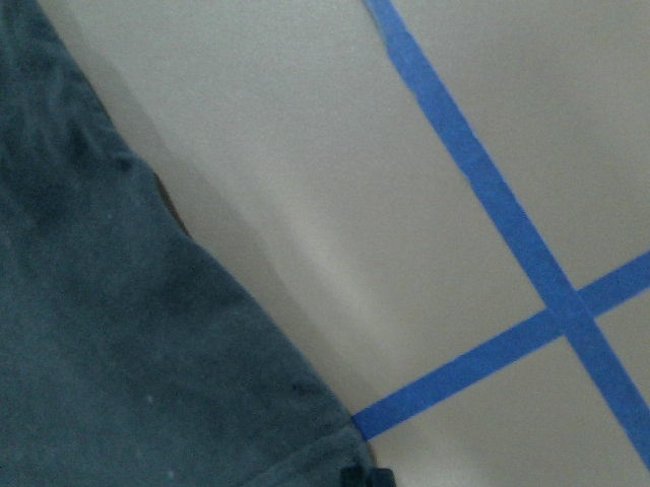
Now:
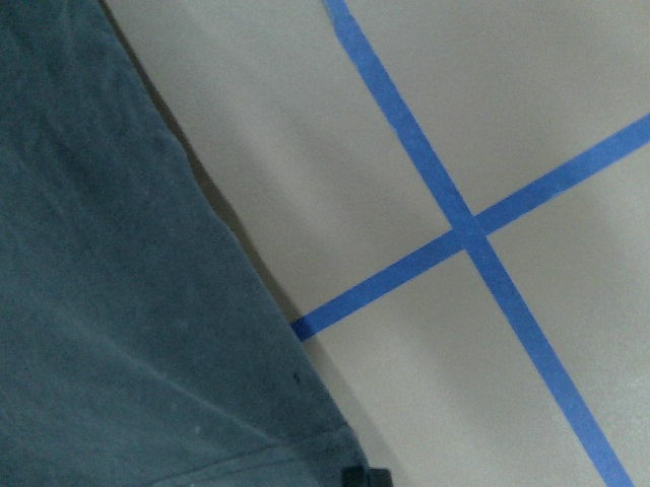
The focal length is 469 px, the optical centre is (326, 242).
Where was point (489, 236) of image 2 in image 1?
[597, 319]
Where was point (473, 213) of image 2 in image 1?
[575, 287]
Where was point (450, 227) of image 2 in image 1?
[543, 306]
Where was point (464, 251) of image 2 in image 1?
[563, 338]
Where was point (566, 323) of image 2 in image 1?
out of view
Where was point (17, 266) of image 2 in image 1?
out of view
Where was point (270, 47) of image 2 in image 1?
[303, 72]
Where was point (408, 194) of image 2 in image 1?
[485, 260]
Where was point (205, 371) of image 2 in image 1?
out of view
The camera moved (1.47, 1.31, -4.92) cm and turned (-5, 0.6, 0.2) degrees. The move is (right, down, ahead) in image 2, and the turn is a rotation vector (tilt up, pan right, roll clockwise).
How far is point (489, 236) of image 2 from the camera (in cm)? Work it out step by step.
Match in image 1: (597, 319)
Lens distortion: small
With the camera's turn undone = (597, 319) rotated by (5, -0.6, -0.2) degrees = (588, 276)
Shift in x = 588 - 489 = 99 px
Pixels from centre = 588 - 326 = 262 px
Depth = (focal length * move right - pixels from centre * move ahead) / shift = (469 * 1.47 - 262 * (-4.92)) / 99 = (689.43 - (-1289.04)) / 99 = 1978.47 / 99 = 20.0 cm
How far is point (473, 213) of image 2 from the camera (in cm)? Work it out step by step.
Match in image 1: (575, 287)
Lens distortion: small
With the camera's turn undone = (575, 287) rotated by (5, -0.6, -0.2) degrees = (568, 245)
Shift in x = 568 - 473 = 95 px
Pixels from centre = 568 - 326 = 242 px
Depth = (focal length * move right - pixels from centre * move ahead) / shift = (469 * 1.47 - 242 * (-4.92)) / 95 = (689.43 - (-1190.64)) / 95 = 1880.07 / 95 = 19.8 cm
